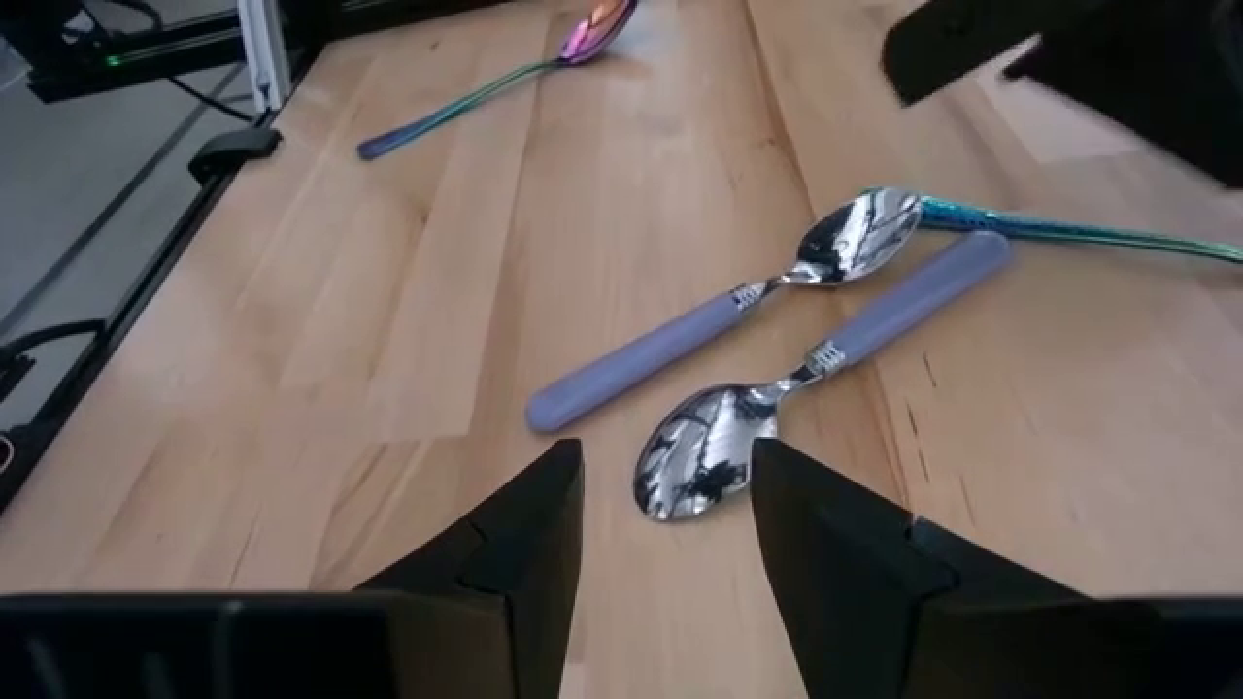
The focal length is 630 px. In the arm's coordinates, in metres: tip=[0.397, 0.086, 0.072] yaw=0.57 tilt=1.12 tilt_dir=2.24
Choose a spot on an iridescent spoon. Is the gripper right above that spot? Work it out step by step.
Iridescent spoon: at (597, 30)
Spot straight below the gripper: (716, 630)
Offset right in the picture ≈ -0.035 m
Offset up in the picture ≈ 0.359 m
Picture right, in the arm's axes = (cos(yaw), sin(yaw)) = (cos(0.57), sin(0.57)) = (0.842, 0.540)
Picture up, in the arm's axes = (-sin(yaw), cos(yaw)) = (-0.540, 0.842)
Move = offset right · picture right + offset up · picture up = -0.035 · (0.842, 0.540) + 0.359 · (-0.540, 0.842) = (-0.223, 0.283) m
Goal = tip + move = (0.397, 0.086) + (-0.223, 0.283) = (0.174, 0.369) m
Distance to move = √((-0.223)² + 0.283²) = 0.360 m
Lined up (within 0.02 m)? 0.360 ≥ 0.02, so no
